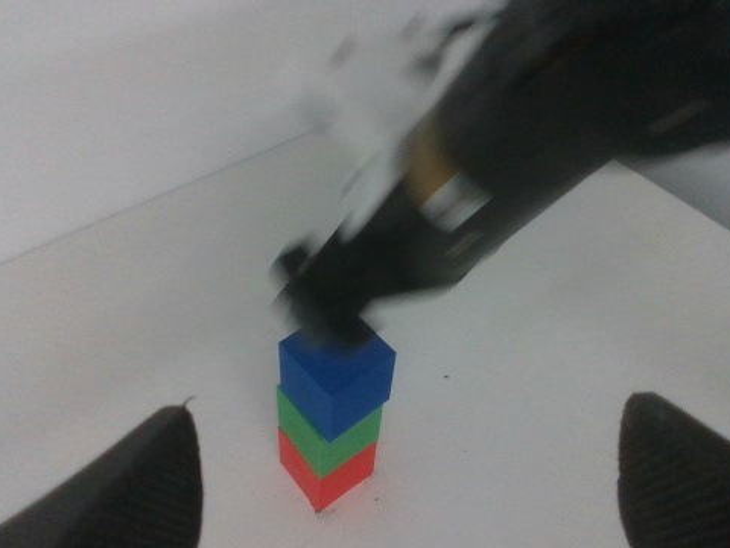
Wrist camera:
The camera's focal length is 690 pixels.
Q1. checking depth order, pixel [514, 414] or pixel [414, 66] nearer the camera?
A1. pixel [414, 66]

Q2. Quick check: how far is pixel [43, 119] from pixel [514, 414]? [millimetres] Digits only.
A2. 465

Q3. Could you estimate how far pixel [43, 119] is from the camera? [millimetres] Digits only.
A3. 598

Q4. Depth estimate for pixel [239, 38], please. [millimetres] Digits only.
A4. 673

